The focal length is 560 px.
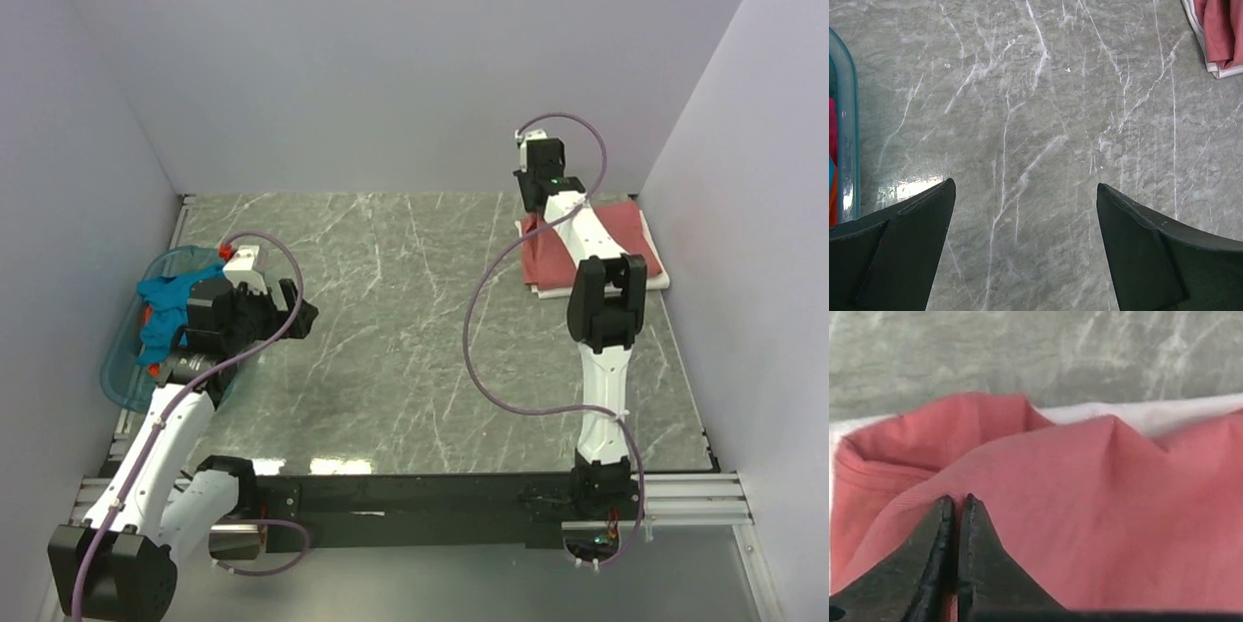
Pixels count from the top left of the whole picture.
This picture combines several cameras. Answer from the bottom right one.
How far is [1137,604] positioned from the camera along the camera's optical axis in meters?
0.254

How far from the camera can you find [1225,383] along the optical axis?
1.061ft

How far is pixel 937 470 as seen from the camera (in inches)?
8.81

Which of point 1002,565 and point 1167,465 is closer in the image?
point 1002,565

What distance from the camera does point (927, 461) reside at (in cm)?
22.3

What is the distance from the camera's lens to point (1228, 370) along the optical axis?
0.324 metres

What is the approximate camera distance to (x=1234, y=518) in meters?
0.263

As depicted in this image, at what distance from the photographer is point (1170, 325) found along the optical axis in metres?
0.305

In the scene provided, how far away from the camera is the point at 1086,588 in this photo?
246 millimetres

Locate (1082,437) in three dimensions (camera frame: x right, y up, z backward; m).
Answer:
(0.018, 0.012, -0.228)

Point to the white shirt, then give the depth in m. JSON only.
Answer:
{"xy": [1179, 410], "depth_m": 0.291}

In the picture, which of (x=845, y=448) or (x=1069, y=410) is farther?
(x=1069, y=410)

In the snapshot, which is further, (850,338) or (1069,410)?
(1069,410)

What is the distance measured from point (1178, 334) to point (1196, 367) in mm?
21

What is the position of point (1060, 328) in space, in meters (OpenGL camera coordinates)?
(0.012, 0.069, -0.278)

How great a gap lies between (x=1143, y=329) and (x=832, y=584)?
200mm

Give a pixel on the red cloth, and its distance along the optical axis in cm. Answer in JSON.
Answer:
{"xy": [1194, 518], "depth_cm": 25.8}

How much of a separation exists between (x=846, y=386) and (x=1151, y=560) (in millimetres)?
155

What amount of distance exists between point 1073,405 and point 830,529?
0.441ft
